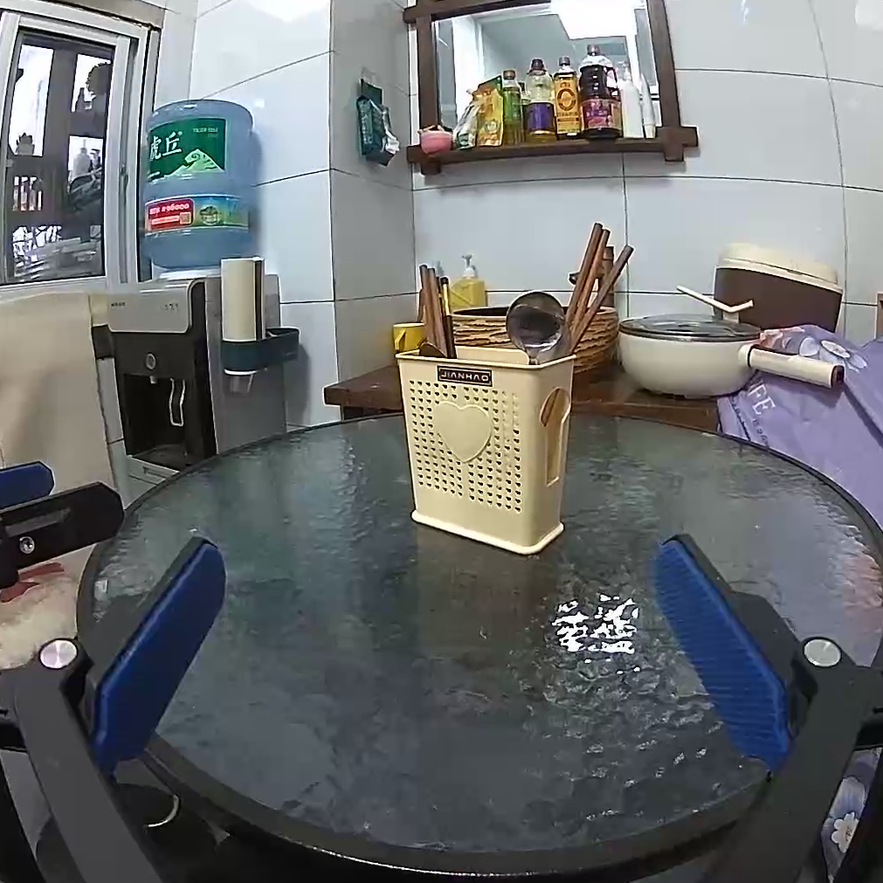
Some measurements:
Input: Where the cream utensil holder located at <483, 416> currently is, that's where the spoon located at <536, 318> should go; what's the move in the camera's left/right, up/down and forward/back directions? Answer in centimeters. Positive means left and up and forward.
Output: (4.1, -7.6, 0.7)
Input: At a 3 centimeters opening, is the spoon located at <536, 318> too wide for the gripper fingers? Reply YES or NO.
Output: YES
